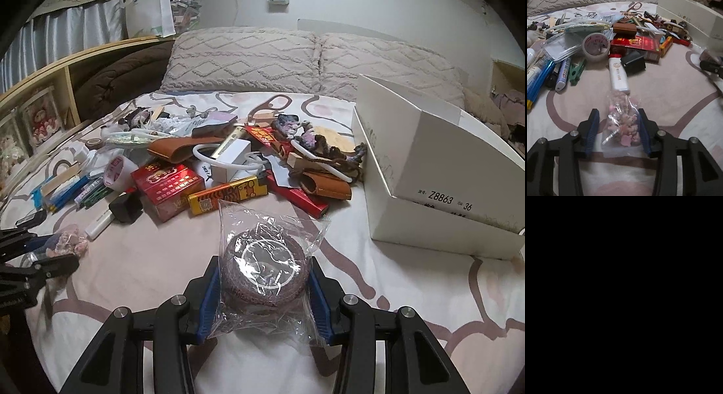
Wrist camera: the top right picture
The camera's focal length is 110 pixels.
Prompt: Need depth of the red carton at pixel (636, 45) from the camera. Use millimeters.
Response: Approx. 180 millimeters.

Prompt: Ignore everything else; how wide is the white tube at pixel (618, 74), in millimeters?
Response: Approx. 23 millimeters.

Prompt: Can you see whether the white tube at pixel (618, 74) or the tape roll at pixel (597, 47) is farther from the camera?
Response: The tape roll.

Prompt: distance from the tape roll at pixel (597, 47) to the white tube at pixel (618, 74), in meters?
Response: Approx. 0.063 meters.

